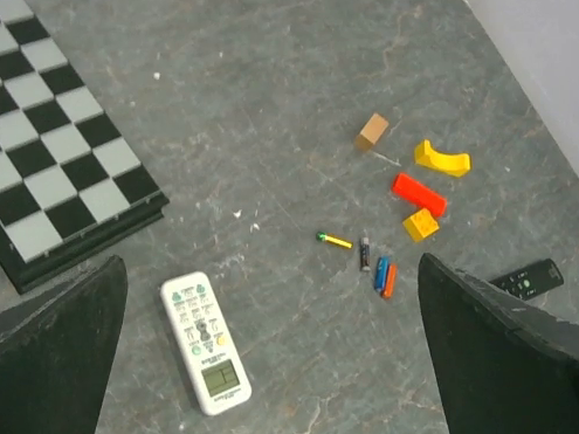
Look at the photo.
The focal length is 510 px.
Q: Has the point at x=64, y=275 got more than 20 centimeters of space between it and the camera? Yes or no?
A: Yes
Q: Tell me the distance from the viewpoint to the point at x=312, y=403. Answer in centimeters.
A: 51.5 centimeters
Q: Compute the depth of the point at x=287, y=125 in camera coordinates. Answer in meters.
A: 0.654 meters
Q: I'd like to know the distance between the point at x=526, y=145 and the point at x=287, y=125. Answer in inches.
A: 16.7 inches
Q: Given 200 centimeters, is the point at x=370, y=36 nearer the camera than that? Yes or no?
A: Yes
